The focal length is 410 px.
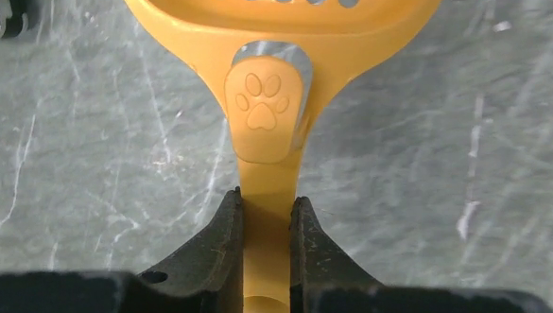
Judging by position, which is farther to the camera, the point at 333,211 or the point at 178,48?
the point at 333,211

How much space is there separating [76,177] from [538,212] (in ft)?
1.100

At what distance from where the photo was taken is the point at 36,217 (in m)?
0.308

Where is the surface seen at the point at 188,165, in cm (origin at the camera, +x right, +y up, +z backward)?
(-6.2, -0.7, -29.0)

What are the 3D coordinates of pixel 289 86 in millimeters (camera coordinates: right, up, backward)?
(4, 18, -106)

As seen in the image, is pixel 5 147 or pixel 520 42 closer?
pixel 520 42

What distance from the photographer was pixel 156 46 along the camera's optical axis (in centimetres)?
26.6

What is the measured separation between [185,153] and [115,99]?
0.058m

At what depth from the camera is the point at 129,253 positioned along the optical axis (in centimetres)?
31.4

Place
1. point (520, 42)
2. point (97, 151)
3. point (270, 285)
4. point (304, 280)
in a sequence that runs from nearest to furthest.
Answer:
point (304, 280) → point (270, 285) → point (520, 42) → point (97, 151)

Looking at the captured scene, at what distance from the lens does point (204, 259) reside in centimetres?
9.2

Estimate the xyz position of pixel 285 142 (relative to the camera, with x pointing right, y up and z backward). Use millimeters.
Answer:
(3, 4, -114)

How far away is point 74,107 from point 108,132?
0.091ft

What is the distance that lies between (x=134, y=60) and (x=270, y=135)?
18.9cm

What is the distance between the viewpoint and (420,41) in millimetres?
256

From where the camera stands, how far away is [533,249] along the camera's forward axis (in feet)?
0.976

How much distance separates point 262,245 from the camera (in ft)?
0.458

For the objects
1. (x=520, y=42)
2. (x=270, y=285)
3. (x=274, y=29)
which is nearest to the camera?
(x=274, y=29)

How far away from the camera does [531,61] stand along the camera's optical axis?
25.7 cm

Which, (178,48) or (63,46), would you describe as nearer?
(178,48)

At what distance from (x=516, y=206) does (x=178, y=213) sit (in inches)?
9.69

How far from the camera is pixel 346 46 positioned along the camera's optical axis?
0.362ft

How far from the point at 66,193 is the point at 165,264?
24.8cm
